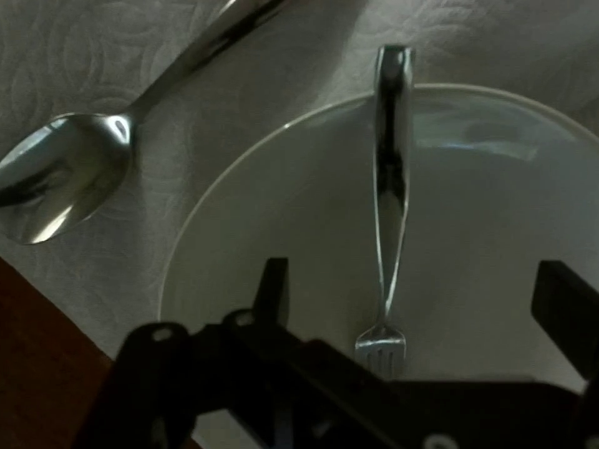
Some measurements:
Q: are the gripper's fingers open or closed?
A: the gripper's fingers are open, with a wide gap between them.
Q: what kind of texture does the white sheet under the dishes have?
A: it has an embossed pattern of swirly, curved lines.
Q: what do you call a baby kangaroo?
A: a joey
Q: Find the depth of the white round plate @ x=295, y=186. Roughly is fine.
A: 177 millimetres or so.
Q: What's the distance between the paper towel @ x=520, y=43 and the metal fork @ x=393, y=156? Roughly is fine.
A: My estimate is 63 millimetres.
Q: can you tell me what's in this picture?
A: a dim close-up of a fork on a round plate with a shiny spoon beside it on a white textured sheet, and a black gripper reaching in from the bottom.
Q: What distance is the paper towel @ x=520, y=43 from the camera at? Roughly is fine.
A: Maybe 166 millimetres.
